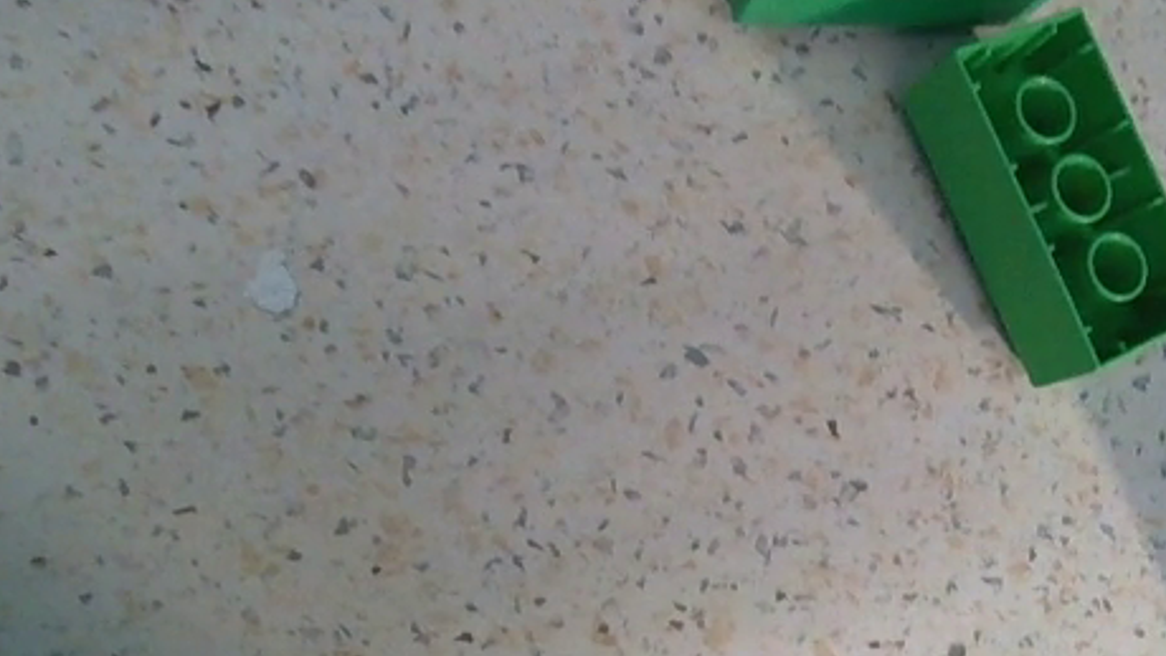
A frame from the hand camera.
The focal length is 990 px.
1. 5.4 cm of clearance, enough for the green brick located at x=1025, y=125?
yes
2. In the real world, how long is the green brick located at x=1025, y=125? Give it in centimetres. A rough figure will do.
6
